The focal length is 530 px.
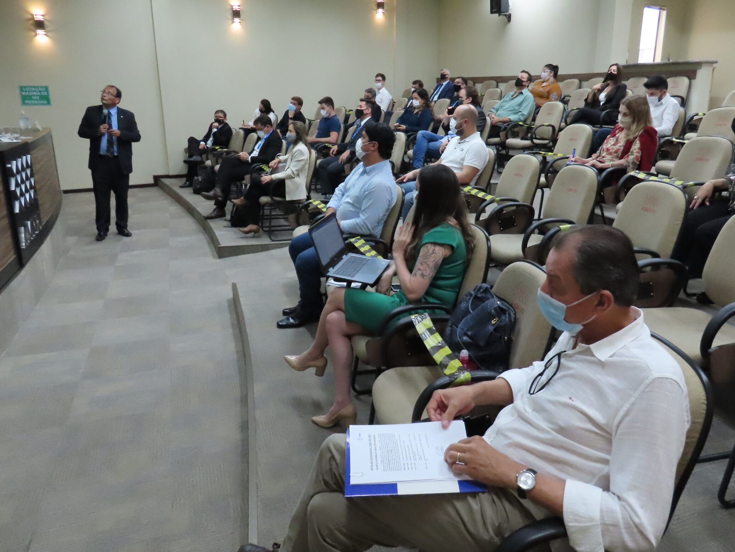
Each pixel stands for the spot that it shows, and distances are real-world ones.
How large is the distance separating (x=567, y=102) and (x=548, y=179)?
134 inches

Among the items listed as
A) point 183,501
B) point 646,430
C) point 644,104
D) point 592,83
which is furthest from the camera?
point 592,83

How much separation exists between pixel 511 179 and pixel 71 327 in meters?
3.04

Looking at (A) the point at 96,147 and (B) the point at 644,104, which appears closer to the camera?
(B) the point at 644,104

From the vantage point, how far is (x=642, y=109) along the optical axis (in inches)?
143

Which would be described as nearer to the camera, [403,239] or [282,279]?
[403,239]

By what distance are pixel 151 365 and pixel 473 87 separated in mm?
5742

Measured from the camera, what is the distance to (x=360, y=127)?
596 centimetres

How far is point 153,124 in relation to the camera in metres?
8.41

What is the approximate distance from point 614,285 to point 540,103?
6297 mm

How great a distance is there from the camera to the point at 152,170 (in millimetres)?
8583

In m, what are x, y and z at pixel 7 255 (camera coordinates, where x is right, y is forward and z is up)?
(-2.27, 3.50, 0.14)

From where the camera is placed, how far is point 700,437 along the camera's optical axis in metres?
1.03

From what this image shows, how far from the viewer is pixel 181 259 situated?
4805 millimetres

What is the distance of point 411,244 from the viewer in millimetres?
2210

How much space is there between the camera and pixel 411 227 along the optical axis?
87.2 inches

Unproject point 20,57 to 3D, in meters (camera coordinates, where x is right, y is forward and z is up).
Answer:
(-4.78, 7.50, 3.02)

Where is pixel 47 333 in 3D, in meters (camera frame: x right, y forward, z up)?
(-1.98, 3.46, -0.35)

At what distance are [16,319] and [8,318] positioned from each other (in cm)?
13

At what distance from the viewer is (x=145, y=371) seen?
9.66 feet

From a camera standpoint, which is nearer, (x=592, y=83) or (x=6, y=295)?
(x=6, y=295)

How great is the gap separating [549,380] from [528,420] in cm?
10

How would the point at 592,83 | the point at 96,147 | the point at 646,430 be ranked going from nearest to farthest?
the point at 646,430 → the point at 96,147 → the point at 592,83
